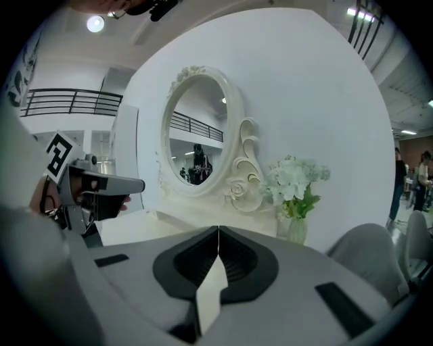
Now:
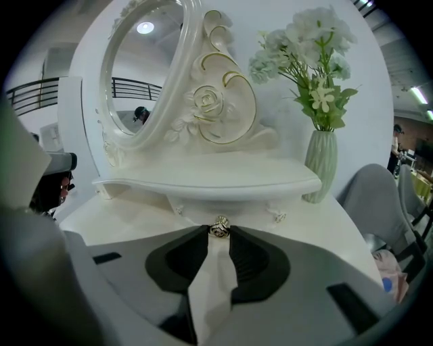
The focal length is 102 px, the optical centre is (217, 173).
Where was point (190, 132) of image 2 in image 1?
[226, 199]
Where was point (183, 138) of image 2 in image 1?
[221, 201]
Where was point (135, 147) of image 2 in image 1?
[188, 195]
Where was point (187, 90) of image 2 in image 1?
[228, 177]
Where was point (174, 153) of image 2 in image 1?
[214, 207]
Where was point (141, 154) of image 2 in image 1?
[190, 199]
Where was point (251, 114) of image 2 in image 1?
[260, 200]
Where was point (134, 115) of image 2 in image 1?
[188, 170]
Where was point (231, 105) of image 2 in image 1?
[250, 193]
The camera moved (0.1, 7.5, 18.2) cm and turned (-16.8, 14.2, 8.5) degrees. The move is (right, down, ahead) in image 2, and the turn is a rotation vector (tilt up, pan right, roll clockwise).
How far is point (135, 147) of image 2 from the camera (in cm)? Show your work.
Match in image 1: (188, 195)
Lens distortion: too large to triangulate
Estimated depth ≈ 26.4 cm
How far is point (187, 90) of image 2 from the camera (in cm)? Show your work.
Match in image 1: (228, 177)
Lens distortion: too large to triangulate
Estimated depth ≈ 16.6 cm
